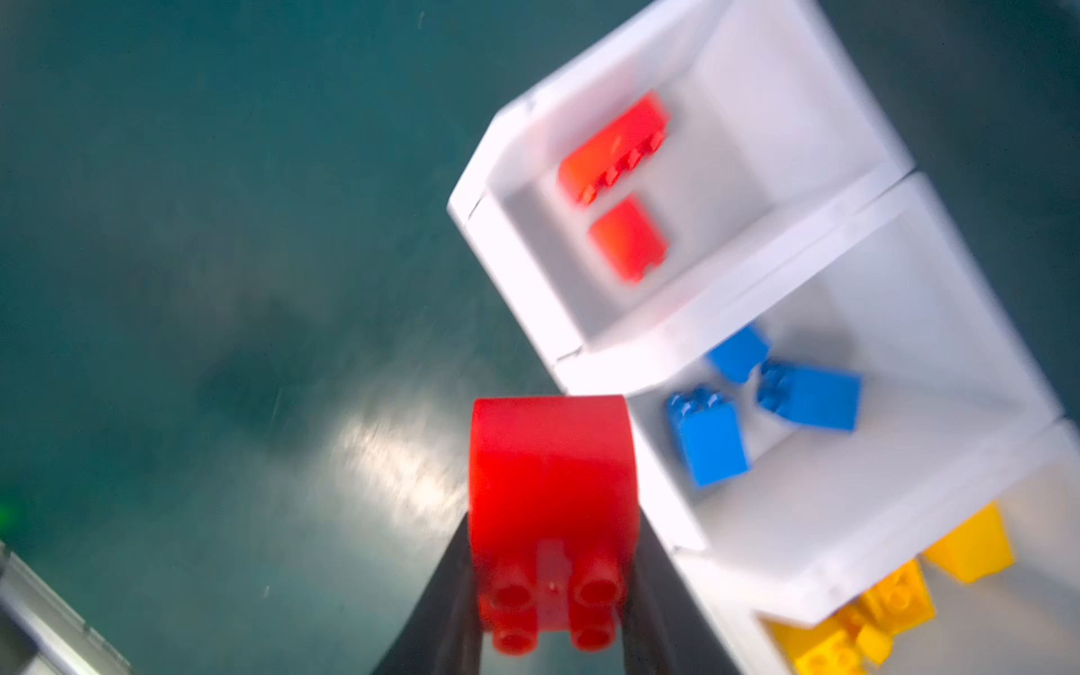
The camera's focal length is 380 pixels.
In terms of distance from the camera, is the blue brick @ (811, 397) closer or farther than the red lego @ (553, 474)?
farther
Does the blue brick @ (811, 397) span less than 10mm in width?
No.
Is the red lego @ (553, 474) wider than 80mm in width?
No.
